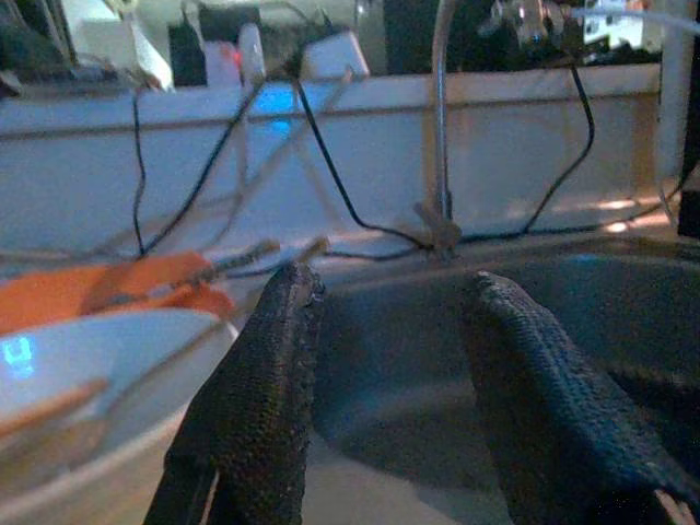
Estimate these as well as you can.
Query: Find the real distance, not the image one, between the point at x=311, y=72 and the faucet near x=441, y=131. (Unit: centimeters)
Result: Estimated: 17.3 cm.
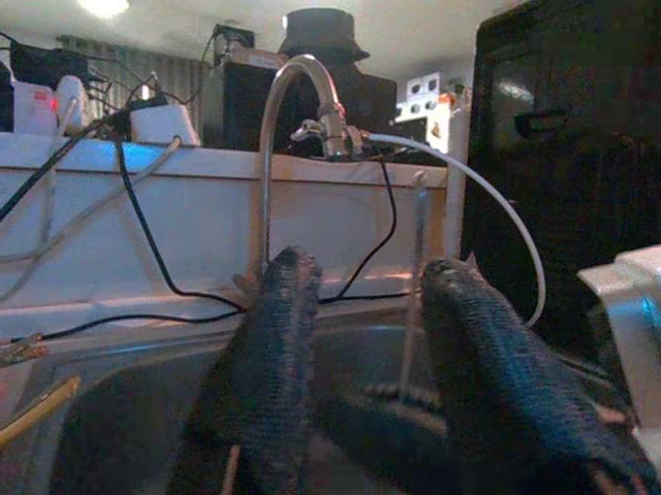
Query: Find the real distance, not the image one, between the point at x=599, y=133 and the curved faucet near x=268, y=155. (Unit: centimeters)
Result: Estimated: 39.3 cm.
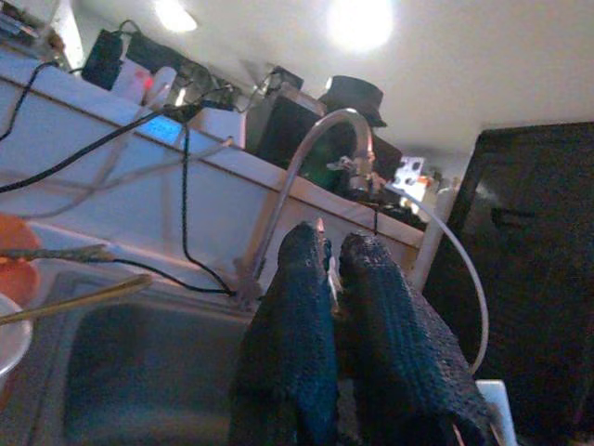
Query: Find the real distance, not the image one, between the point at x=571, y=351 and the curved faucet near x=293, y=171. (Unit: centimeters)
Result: Estimated: 45.0 cm.
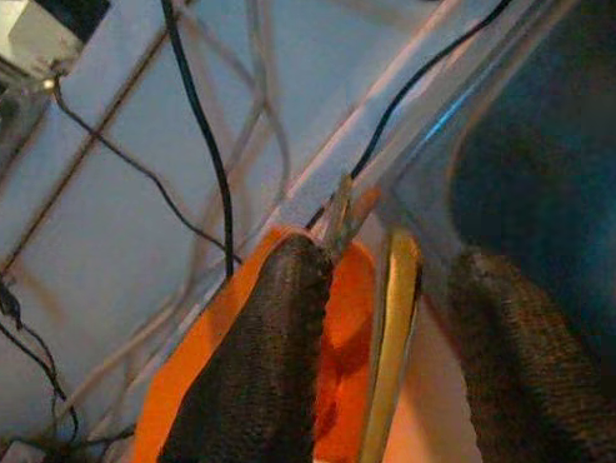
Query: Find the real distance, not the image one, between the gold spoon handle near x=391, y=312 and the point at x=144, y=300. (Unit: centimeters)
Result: Estimated: 44.2 cm.
